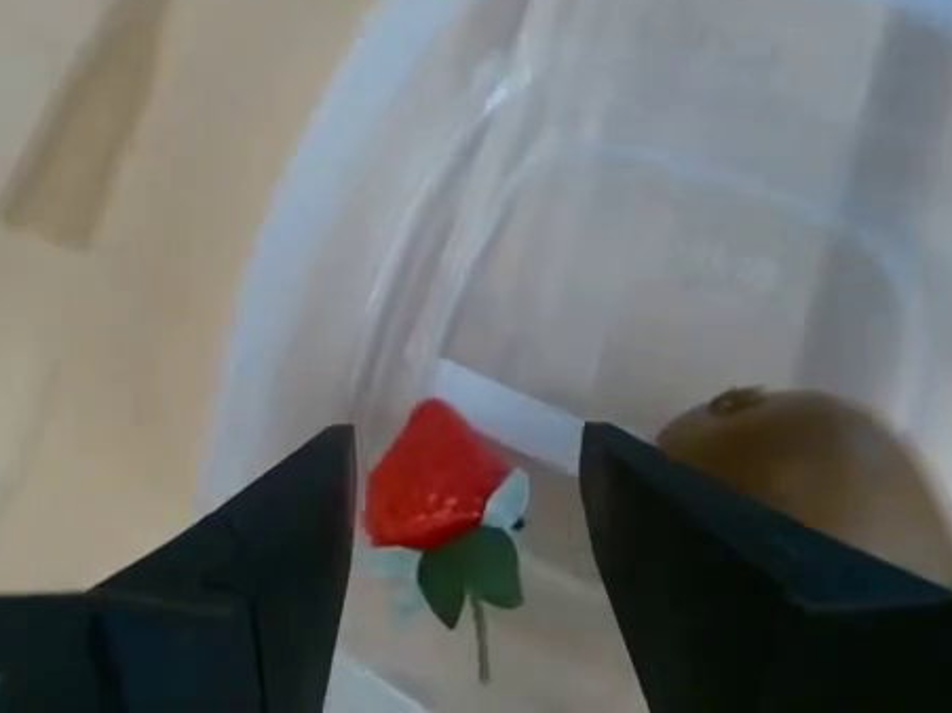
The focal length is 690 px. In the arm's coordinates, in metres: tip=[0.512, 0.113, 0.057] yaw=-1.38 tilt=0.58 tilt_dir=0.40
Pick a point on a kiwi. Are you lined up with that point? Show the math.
Kiwi: at (801, 448)
Going straight down, the gripper lands at: (486, 463)
Offset right in the image ≈ 0.051 m
Offset up in the image ≈ 0.000 m
Image right, in the arm's axes = (cos(yaw), sin(yaw)) = (cos(-1.38), sin(-1.38)) = (0.190, -0.982)
Image up, in the arm's axes = (-sin(yaw), cos(yaw)) = (0.982, 0.190)
Move = offset right · image right + offset up · image up = 0.051 · (0.190, -0.982) + 0.000 · (0.982, 0.190) = (0.010, -0.050) m
Goal = tip + move = (0.512, 0.113) + (0.010, -0.050) = (0.522, 0.063) m
Length of the move = √(0.010² + (-0.050)²) = 0.051 m
Lined up (within 0.02 m)? 0.051 ≥ 0.02, so no
